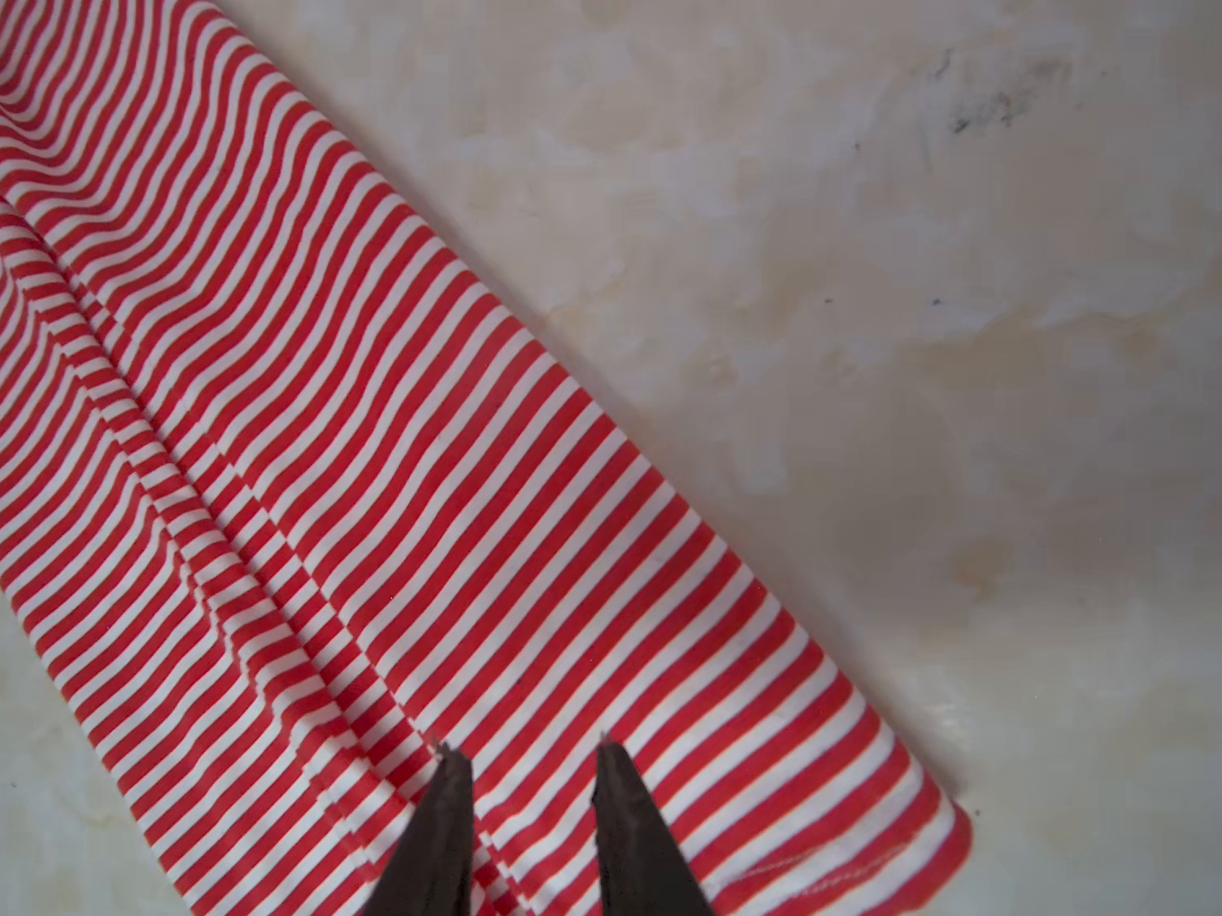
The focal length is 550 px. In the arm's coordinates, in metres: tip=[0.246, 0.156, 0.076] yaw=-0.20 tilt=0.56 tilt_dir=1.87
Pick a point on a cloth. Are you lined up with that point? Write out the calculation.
Cloth: pixel (333, 543)
Where the gripper would land: (590, 662)
Offset right in the image ~ -0.080 m
Offset up in the image ~ 0.030 m
Image right, in the arm's axes = (cos(yaw), sin(yaw)) = (cos(-0.20), sin(-0.20)) = (0.980, -0.199)
Image up, in the arm's axes = (-sin(yaw), cos(yaw)) = (0.199, 0.980)
Move = offset right * image right + offset up * image up = -0.080 * (0.980, -0.199) + 0.030 * (0.199, 0.980) = (-0.072, 0.045) m
Goal = tip + move = (0.246, 0.156) + (-0.072, 0.045) = (0.174, 0.201) m
Length of the move = sqrt((-0.072)**2 + 0.045**2) = 0.085 m
Lined up (within 0.02 m)? 0.085 >= 0.02, so no
